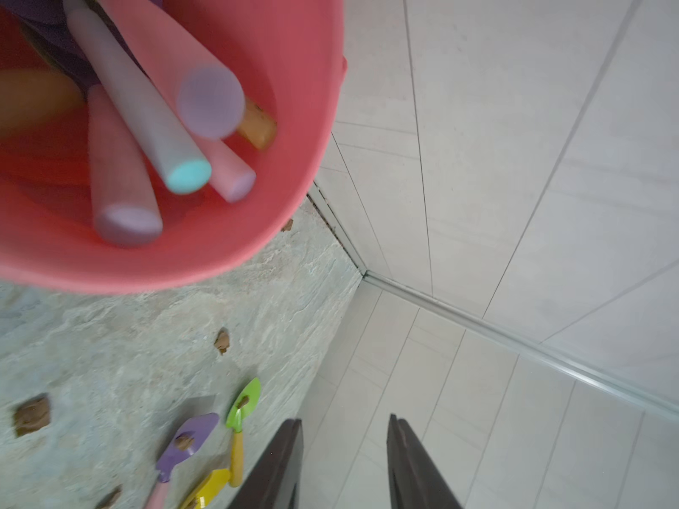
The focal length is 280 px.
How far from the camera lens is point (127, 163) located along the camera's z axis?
142mm

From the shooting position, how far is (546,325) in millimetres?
521

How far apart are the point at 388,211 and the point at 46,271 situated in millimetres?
413

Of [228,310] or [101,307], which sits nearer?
[101,307]

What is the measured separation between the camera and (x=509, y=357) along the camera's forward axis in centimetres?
68.2

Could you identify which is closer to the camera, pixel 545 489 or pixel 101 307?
pixel 101 307

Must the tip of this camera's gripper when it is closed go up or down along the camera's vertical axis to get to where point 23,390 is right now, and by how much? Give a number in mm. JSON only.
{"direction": "down", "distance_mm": 54}

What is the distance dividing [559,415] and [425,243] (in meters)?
0.510

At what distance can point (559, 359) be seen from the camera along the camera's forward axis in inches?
24.50

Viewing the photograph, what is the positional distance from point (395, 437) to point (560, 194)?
28.2 cm

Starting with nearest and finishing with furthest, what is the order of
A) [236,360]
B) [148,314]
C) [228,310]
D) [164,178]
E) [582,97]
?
[164,178], [582,97], [148,314], [228,310], [236,360]

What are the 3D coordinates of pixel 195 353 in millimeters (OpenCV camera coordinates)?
(-197, 128, 392)

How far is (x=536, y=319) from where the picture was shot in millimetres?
519

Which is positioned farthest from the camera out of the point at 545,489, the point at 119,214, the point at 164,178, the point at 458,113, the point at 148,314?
the point at 545,489

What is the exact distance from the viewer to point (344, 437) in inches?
28.91

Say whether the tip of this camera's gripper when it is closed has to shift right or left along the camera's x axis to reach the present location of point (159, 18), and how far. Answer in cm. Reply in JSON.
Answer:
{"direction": "left", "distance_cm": 7.9}

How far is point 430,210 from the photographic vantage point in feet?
1.301

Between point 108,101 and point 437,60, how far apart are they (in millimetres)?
213

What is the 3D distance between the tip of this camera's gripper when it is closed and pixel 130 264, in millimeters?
113

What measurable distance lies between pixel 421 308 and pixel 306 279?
1.254ft

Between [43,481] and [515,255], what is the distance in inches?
23.03

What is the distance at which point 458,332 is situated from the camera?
29.03 inches

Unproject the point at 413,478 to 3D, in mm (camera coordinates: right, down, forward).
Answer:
(17, 49, 63)

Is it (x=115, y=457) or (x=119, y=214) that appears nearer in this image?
(x=119, y=214)

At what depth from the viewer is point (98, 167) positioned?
0.446 feet

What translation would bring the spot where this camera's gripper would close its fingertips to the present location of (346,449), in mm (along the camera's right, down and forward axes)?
(16, 423, 631)

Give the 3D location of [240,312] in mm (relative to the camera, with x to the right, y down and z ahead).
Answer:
(-152, 86, 443)
